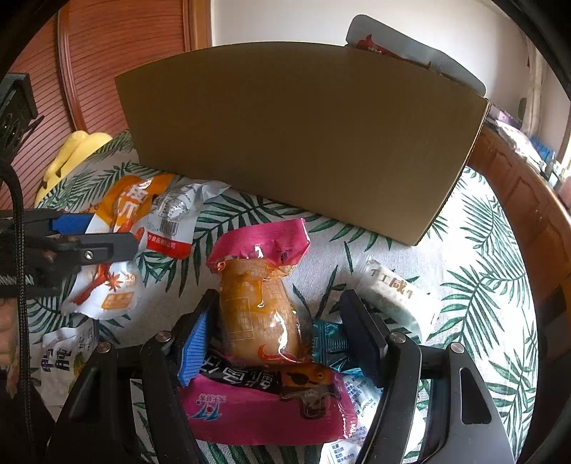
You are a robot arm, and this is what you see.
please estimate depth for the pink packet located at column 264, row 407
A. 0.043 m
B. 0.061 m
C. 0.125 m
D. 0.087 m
B. 0.061 m
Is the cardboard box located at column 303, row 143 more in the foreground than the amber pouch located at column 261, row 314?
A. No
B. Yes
A. No
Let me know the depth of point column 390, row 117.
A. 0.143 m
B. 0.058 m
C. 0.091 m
C. 0.091 m
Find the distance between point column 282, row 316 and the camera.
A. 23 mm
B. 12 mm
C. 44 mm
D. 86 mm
D. 86 mm
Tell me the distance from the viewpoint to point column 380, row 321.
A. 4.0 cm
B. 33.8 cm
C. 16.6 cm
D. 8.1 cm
D. 8.1 cm
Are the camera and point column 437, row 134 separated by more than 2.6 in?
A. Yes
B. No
A. Yes
